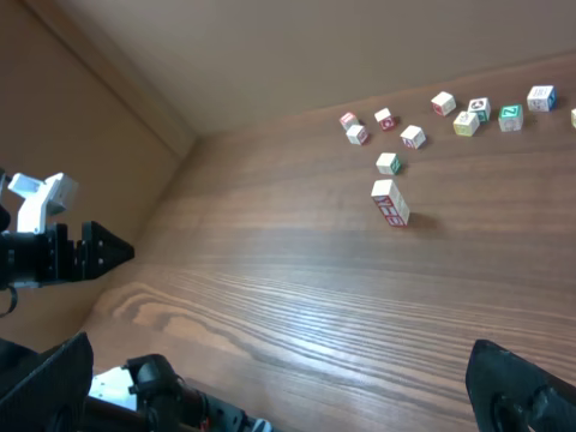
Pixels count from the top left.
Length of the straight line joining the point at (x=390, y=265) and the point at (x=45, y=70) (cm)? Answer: 98.4cm
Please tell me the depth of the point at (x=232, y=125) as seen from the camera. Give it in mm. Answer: 1212mm
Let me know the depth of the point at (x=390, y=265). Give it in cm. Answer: 63.8cm
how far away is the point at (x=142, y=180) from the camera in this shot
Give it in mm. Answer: 1170mm
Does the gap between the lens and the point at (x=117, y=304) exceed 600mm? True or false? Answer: true
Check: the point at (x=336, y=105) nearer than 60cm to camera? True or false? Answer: false
